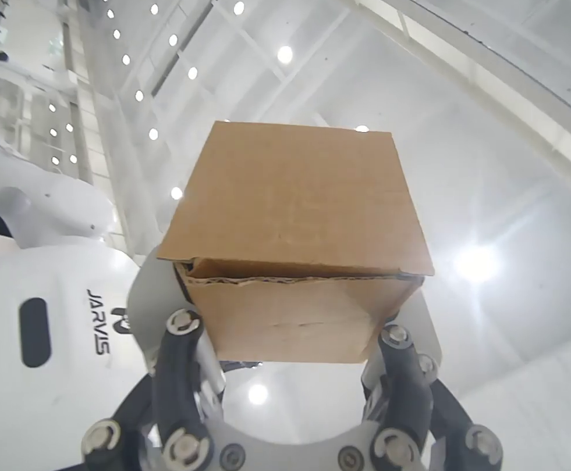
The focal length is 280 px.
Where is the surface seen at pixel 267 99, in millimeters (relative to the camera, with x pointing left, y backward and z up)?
(419, -6728, 3149)

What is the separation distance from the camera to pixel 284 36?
6.360m

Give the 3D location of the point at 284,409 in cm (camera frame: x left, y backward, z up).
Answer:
(1.5, -479.8, -320.3)

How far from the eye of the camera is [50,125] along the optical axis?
7.059 m

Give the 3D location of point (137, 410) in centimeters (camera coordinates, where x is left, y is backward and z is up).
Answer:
(4.4, -7.6, -5.1)

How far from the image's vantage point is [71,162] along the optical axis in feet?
24.431

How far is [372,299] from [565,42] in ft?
22.401

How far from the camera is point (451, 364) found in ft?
16.008

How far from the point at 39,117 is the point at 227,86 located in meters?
4.784

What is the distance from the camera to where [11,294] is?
25.5 cm

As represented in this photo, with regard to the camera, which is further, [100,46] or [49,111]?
[100,46]

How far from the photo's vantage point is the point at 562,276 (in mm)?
4303

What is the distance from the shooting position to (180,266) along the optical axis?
0.080 metres

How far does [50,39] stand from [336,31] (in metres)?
6.669

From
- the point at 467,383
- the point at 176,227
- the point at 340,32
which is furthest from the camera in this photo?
the point at 340,32

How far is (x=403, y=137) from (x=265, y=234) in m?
6.524

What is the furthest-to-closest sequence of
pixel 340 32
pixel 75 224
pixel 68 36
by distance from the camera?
pixel 68 36 > pixel 340 32 > pixel 75 224

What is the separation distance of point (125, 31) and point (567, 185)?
10.481 metres

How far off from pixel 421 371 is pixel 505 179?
20.641ft

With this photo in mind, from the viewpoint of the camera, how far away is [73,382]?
0.227 m

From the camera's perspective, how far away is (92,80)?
298.56 inches

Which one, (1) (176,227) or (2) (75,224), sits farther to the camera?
(2) (75,224)

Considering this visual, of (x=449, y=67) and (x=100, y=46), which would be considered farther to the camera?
(x=100, y=46)
